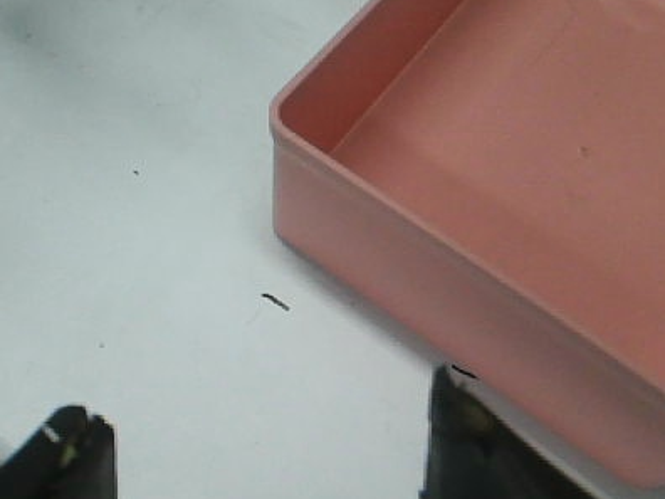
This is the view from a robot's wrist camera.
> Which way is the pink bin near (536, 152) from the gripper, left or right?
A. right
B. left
A
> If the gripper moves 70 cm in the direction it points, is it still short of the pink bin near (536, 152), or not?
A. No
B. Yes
A
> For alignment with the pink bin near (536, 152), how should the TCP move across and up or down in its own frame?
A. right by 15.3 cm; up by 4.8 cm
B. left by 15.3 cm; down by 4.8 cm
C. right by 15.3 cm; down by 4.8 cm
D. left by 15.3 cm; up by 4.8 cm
C
